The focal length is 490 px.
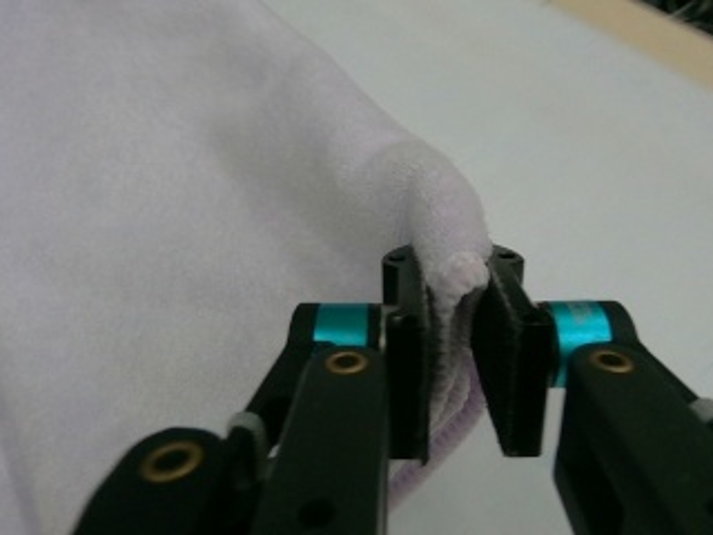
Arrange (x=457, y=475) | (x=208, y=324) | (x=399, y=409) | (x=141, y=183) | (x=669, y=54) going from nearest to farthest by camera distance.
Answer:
(x=399, y=409)
(x=457, y=475)
(x=208, y=324)
(x=141, y=183)
(x=669, y=54)

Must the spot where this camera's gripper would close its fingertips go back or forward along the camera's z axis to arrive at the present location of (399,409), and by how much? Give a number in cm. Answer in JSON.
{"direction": "back", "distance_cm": 3.1}

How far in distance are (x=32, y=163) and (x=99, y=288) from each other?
8.0cm

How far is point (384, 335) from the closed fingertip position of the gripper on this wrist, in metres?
0.04

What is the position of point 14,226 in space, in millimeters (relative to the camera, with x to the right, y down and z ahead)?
(-138, -17, 208)

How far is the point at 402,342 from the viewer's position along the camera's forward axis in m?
0.08

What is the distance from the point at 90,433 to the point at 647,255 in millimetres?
207

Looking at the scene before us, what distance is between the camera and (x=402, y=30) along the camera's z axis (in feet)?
0.94

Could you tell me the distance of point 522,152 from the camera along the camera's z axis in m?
0.22

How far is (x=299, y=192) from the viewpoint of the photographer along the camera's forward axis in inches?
7.03

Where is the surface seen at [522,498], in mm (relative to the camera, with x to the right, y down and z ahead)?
(51, 71, 145)

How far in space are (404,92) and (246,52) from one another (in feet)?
0.27

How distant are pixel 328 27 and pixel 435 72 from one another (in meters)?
0.08

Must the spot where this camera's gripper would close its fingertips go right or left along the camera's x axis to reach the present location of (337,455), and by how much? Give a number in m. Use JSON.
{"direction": "left", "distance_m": 0.021}

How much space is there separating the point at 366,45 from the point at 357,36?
12mm

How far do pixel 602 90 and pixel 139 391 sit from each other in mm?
251

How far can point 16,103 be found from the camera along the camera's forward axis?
24.2cm

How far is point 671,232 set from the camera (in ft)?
0.62

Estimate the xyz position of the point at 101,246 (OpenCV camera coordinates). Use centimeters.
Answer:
(-9.8, -0.8, 19.6)

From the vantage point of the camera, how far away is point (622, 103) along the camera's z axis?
234mm

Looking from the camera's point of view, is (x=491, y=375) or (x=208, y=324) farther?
(x=208, y=324)

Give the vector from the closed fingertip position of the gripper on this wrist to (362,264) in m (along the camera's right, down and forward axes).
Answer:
(-0.016, -0.007, 0.044)

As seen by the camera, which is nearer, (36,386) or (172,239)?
(36,386)

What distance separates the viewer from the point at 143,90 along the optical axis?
23.4 centimetres

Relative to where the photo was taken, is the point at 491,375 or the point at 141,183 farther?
the point at 141,183

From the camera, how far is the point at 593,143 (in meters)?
0.22

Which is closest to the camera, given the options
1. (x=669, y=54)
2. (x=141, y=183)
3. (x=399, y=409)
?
(x=399, y=409)
